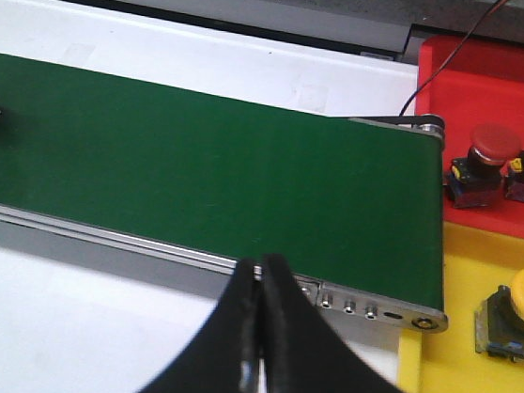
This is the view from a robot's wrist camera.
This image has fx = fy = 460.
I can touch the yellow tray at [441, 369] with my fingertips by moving 126 millimetres right, 177 millimetres down and 160 millimetres forward.
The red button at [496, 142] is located 309 millimetres from the end effector's fingertips.
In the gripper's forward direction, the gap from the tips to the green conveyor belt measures 223 millimetres.
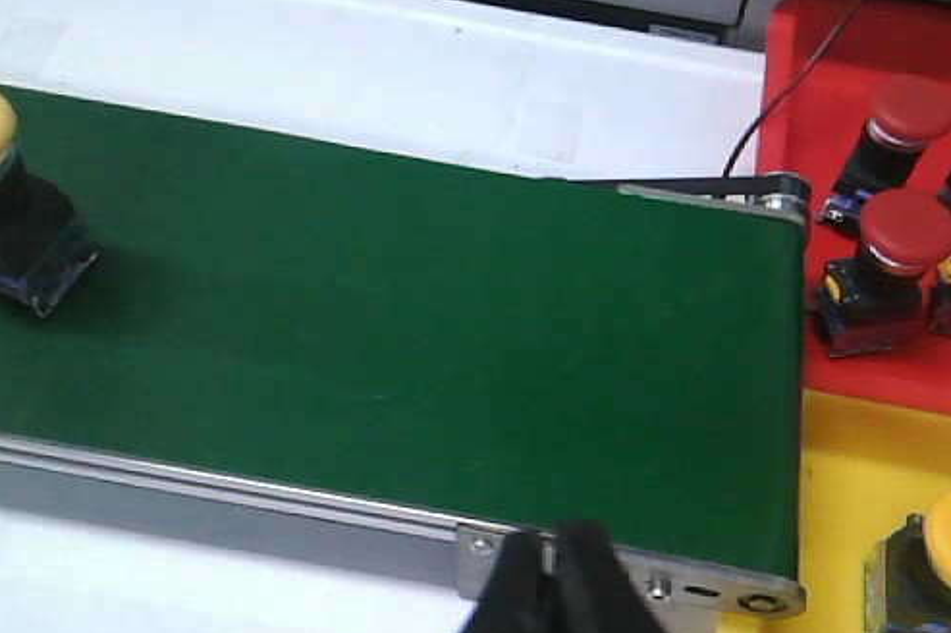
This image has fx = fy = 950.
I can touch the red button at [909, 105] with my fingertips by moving 149 millimetres right, 23 millimetres up and 319 millimetres forward.
